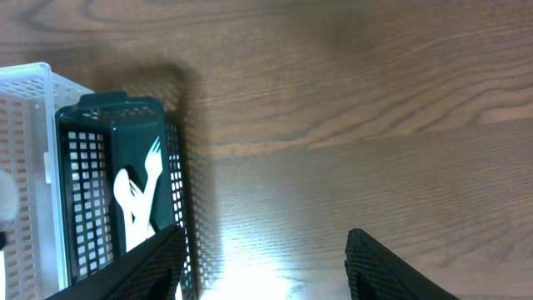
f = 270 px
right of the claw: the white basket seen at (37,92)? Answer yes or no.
No.

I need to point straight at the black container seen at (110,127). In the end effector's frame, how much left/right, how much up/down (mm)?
215 left, 57 down

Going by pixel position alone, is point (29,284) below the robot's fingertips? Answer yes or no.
Yes.

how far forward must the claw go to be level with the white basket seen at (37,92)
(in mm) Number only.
281

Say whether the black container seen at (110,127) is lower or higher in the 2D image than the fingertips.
Higher.

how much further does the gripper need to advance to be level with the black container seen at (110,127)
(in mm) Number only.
278

